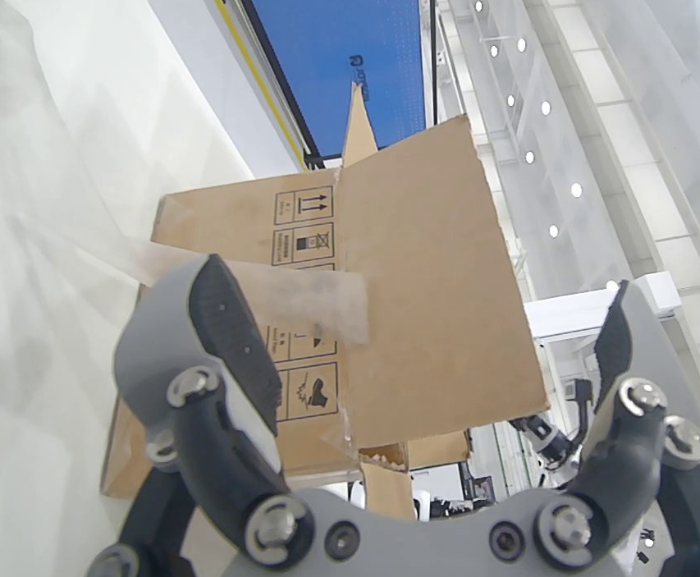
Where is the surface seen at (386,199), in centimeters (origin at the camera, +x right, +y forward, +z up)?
(2.7, 28.7, 6.6)

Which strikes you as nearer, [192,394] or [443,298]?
[192,394]

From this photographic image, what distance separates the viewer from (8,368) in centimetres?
22.9

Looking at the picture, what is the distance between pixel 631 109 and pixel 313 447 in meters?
6.710

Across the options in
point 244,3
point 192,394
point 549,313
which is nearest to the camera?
point 192,394

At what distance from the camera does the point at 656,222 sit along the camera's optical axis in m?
4.478

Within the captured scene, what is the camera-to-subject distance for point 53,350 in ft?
0.840

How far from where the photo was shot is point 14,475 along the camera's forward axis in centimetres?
22.3

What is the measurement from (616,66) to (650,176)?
71.50 inches

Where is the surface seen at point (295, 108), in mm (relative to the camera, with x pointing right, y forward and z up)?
(-399, 2895, 1315)

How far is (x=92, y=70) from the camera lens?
1.009 ft

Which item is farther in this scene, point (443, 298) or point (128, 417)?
point (128, 417)

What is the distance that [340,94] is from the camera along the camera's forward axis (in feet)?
9.106

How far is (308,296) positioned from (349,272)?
35 millimetres

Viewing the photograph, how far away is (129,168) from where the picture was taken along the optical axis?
13.27 inches

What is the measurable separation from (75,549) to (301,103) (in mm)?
3008

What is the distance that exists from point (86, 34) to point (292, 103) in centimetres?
280.6

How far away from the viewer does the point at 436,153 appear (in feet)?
0.895

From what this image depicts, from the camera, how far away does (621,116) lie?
4853mm

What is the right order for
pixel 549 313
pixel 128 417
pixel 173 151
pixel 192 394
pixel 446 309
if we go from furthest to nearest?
pixel 549 313 > pixel 173 151 > pixel 128 417 > pixel 446 309 > pixel 192 394

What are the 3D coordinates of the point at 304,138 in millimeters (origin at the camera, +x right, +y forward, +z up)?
(-360, 3171, 1201)

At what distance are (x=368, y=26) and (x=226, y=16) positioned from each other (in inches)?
31.01

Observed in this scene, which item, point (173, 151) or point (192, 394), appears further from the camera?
point (173, 151)
